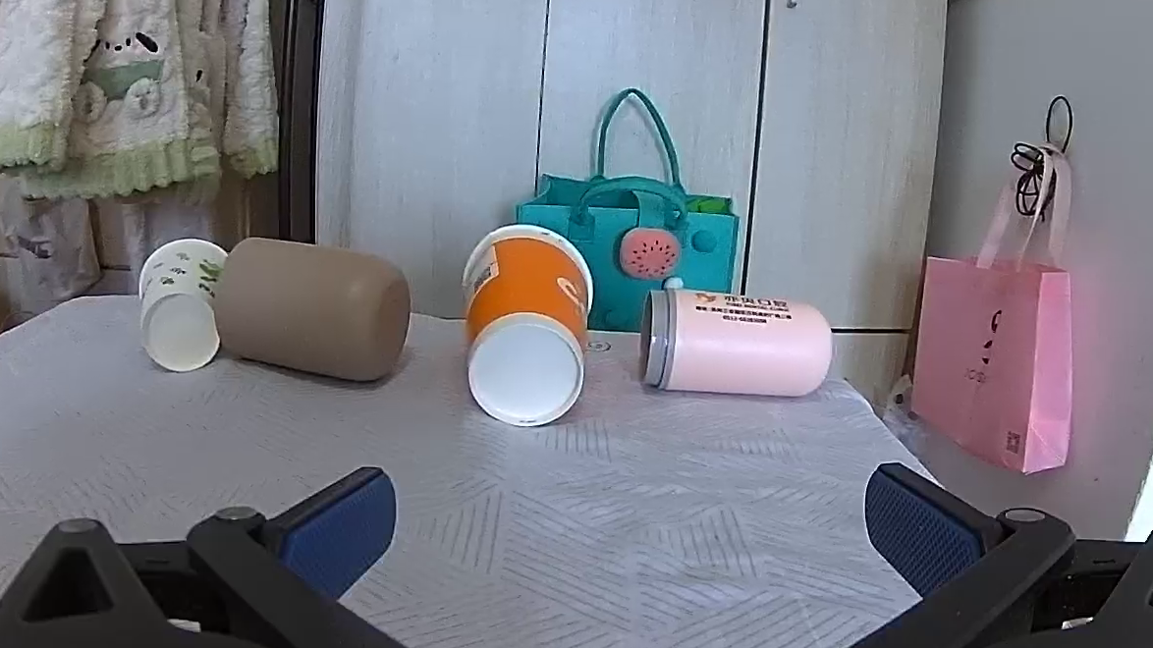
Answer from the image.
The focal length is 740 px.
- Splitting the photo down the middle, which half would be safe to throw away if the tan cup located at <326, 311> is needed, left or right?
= right
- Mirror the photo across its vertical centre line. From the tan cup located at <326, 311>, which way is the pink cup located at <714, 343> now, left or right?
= left
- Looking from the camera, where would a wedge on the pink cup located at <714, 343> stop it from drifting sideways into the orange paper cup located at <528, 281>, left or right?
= left
